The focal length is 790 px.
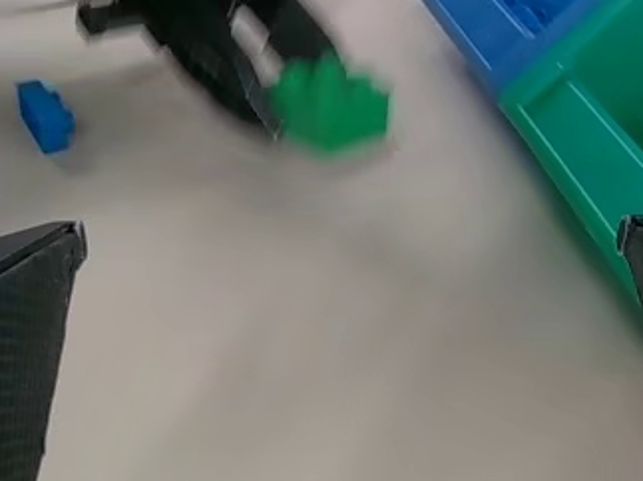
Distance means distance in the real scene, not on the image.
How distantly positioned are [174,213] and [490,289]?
110mm

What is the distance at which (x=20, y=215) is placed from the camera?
26.8 centimetres

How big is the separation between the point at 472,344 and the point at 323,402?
0.166ft

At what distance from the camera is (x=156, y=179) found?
0.286 metres

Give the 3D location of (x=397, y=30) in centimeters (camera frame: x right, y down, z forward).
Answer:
(3.9, -11.0, 40.3)

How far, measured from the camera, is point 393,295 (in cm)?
25.1

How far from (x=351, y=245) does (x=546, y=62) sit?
102mm

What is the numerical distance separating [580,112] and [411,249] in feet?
0.249

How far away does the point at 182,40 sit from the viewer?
284mm

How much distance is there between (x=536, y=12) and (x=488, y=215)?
0.474 ft

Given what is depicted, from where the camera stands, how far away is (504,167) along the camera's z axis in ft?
1.014

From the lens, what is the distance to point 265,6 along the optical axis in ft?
1.028

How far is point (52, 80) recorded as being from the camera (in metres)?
0.331

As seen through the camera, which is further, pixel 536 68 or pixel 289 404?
pixel 536 68

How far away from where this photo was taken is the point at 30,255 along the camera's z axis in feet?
0.279

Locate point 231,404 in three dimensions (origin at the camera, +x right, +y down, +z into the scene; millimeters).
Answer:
(-24, 43, 214)

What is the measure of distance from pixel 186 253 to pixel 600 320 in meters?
0.133

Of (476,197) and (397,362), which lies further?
(476,197)

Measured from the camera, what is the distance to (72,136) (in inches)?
11.85

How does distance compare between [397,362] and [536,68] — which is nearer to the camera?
[397,362]

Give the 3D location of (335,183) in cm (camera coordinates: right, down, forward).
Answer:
(0.5, -2.1, 29.2)
